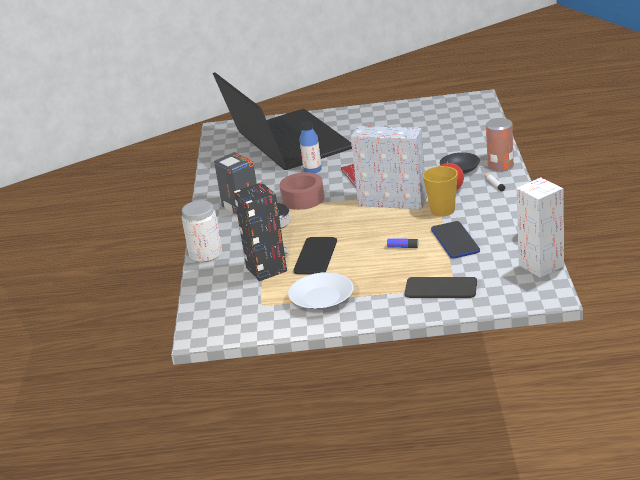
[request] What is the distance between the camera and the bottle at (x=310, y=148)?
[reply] About 10.1 feet from the camera.
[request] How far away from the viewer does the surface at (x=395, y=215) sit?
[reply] The surface at (x=395, y=215) sits about 9.4 feet away.
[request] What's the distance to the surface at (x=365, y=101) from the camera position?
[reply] 18.2 feet.
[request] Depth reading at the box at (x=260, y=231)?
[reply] That's 8.6 feet.
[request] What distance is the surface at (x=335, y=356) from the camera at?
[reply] 12.5 feet.
